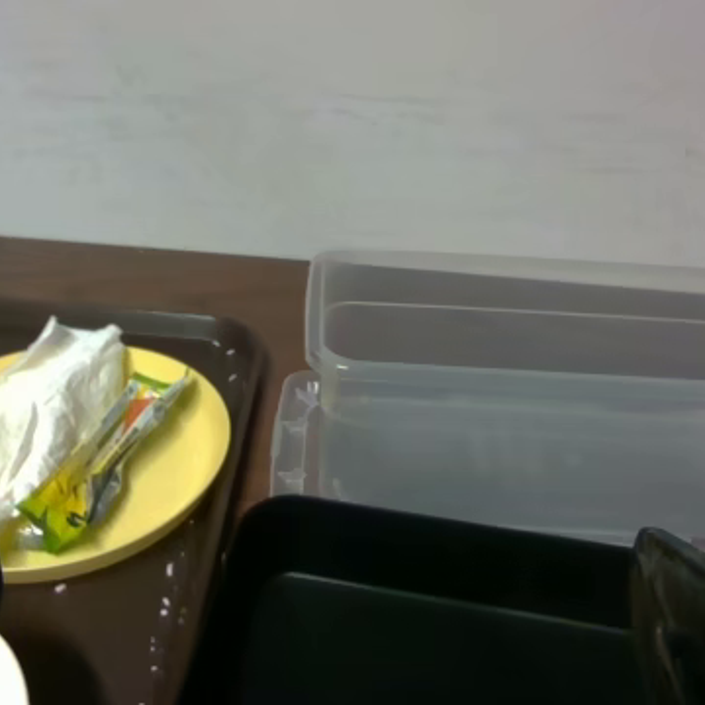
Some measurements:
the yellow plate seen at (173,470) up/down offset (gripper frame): Down by 13.1cm
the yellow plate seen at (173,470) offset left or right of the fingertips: Left by 7.2cm
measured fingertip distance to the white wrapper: 28.9cm
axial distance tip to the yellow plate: 21.4cm
